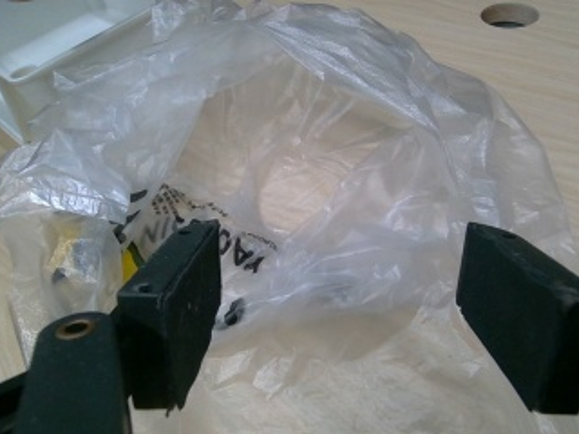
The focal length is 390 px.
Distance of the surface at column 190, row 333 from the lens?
7.9 cm
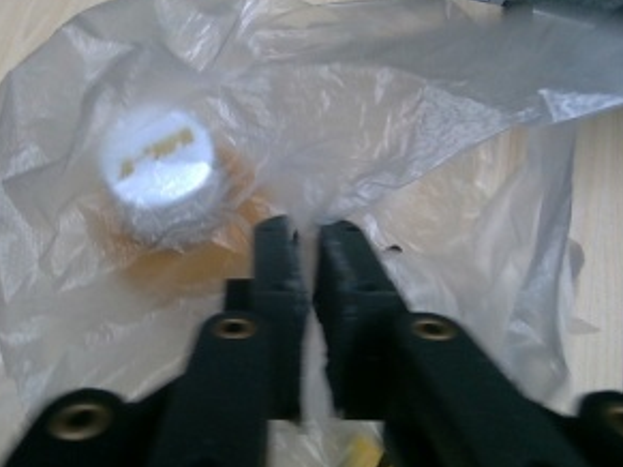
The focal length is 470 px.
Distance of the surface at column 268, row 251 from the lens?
9.9 cm
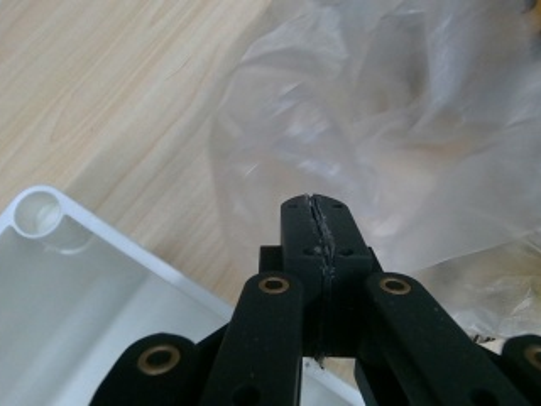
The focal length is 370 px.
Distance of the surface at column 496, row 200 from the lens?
19.3 cm
